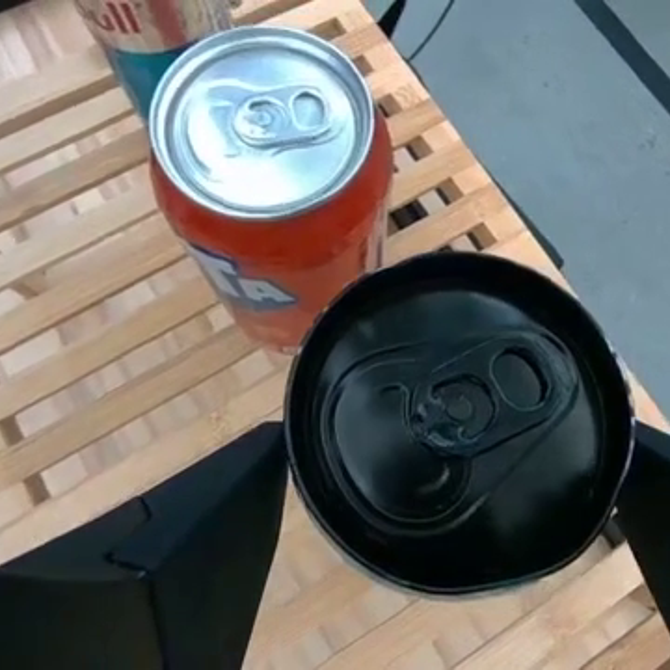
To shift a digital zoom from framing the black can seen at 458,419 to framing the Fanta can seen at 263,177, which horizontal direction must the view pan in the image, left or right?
Left
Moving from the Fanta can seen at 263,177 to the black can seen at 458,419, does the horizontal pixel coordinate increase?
Yes
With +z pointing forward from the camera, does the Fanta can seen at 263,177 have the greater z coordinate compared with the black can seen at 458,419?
Yes
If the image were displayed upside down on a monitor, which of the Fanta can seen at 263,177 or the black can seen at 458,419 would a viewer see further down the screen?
The Fanta can
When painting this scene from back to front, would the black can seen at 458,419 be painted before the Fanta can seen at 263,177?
No
